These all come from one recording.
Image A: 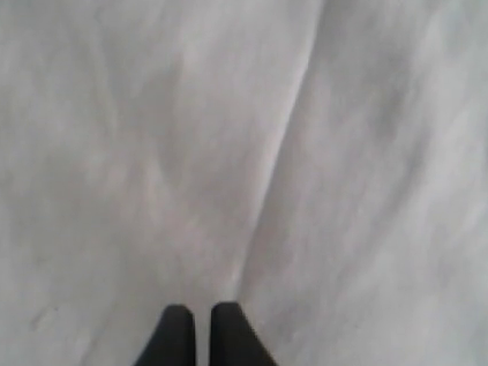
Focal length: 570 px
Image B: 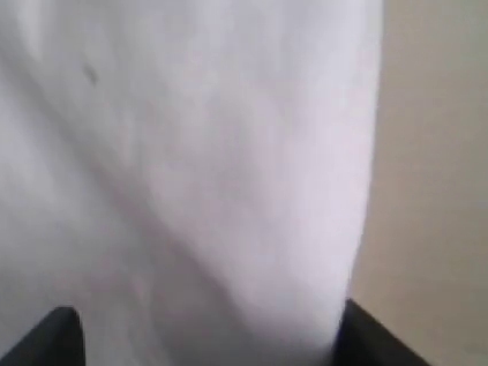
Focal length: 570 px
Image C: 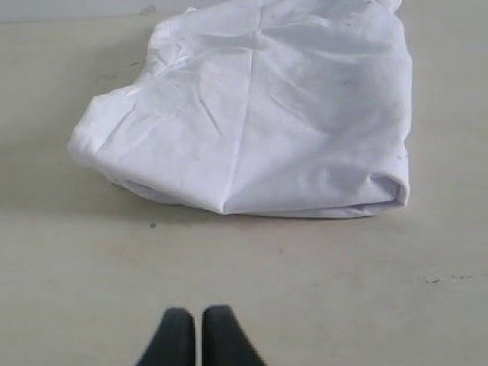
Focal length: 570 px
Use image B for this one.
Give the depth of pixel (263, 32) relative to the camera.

13.4 cm

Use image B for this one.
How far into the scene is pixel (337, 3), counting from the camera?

12.7 cm

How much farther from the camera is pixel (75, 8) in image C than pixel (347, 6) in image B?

54.9 cm

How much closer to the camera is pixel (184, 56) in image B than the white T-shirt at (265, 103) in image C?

28.4 cm

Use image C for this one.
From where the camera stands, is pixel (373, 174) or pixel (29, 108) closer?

Pixel (373, 174)

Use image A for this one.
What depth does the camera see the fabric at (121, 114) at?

16.0 cm

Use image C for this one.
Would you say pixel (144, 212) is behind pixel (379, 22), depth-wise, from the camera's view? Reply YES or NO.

NO

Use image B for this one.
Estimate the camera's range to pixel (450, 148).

12.0 cm

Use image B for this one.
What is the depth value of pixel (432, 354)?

13.0 cm

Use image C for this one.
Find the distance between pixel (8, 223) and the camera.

39.9 cm

